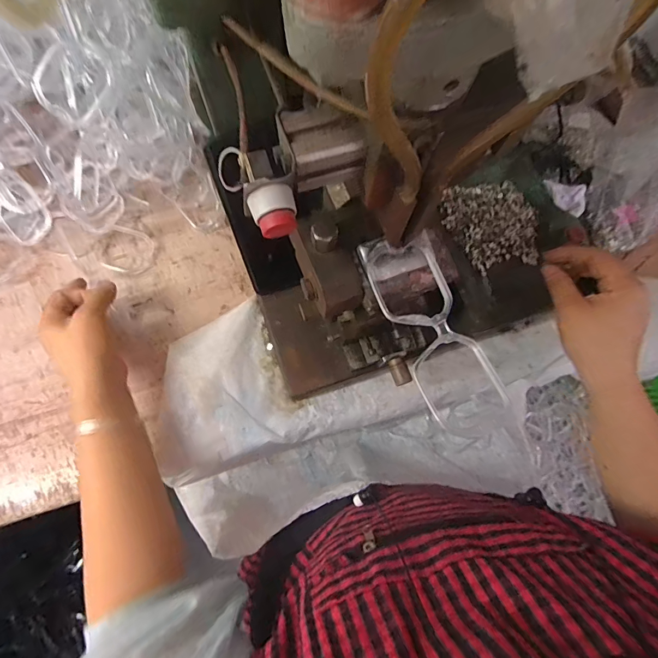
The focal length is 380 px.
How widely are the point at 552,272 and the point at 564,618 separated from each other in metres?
0.292

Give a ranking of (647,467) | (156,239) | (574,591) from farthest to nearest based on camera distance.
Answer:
(156,239), (647,467), (574,591)

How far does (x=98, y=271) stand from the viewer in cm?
51.3

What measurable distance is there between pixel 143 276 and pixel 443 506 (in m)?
0.458

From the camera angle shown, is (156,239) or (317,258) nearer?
(317,258)

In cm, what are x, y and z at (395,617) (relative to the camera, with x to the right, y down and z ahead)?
(4.2, 18.2, 24.3)

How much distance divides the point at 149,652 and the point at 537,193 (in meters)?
0.623

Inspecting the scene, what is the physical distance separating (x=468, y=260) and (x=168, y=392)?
0.393 metres

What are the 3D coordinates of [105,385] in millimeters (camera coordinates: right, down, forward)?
(-221, 56, 381)

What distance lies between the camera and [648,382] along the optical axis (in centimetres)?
144.2

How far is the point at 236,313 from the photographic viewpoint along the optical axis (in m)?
0.483

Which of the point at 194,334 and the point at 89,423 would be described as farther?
the point at 194,334

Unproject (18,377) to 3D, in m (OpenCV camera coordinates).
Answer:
(-0.394, 0.062, 0.487)

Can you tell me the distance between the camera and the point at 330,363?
43.0 cm

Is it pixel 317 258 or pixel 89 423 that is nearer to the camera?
pixel 317 258

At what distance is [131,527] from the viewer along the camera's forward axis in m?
0.365

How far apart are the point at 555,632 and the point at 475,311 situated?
0.278 metres

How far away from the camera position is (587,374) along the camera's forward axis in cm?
36.7

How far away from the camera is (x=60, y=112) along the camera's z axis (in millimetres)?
379

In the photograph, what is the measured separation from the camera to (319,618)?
0.258m

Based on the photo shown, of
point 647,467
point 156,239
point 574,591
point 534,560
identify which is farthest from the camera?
point 156,239

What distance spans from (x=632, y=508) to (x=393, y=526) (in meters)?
0.234

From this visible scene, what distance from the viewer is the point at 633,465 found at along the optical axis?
1.143 feet
